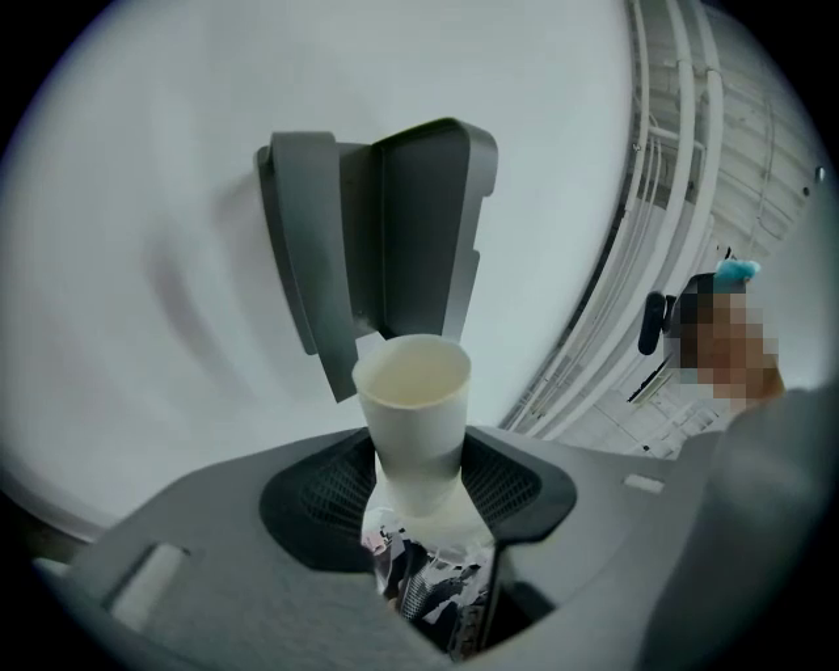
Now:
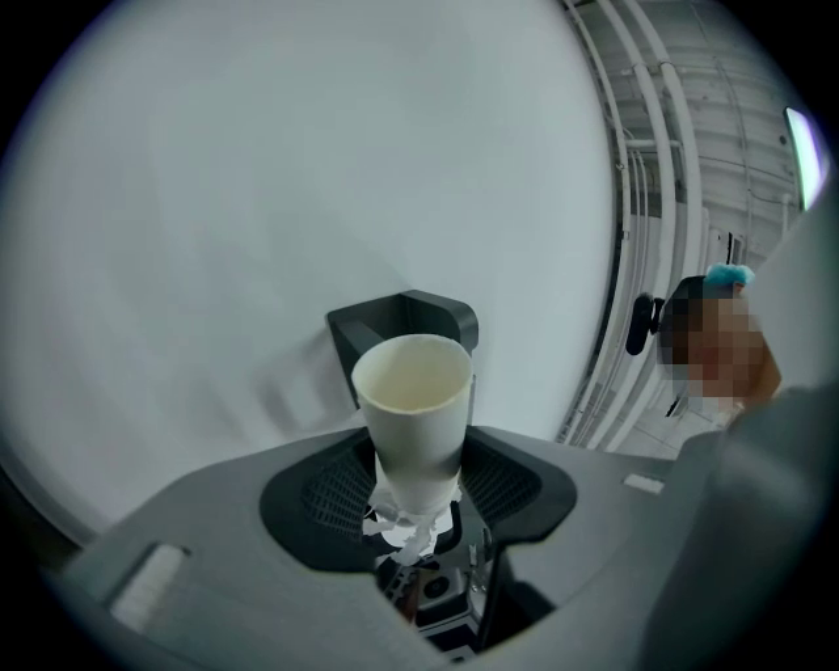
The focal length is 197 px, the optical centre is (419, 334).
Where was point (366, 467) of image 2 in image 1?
on the gripper
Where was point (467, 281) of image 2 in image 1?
hidden
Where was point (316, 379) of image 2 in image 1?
[240, 271]
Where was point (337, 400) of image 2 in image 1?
[270, 308]
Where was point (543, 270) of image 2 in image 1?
[545, 211]
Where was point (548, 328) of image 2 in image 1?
[537, 281]
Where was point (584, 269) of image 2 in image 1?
[580, 232]
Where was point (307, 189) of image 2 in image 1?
out of view
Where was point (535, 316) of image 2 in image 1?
[528, 261]
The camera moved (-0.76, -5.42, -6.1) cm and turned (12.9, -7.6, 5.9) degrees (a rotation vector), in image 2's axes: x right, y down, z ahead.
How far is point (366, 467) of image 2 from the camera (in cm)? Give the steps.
Match in image 1: it moves with the camera, so can't triangulate
Depth ≈ 8.2 cm
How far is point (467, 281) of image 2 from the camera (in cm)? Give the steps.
Match in image 1: hidden, so can't triangulate
Depth ≈ 27.3 cm
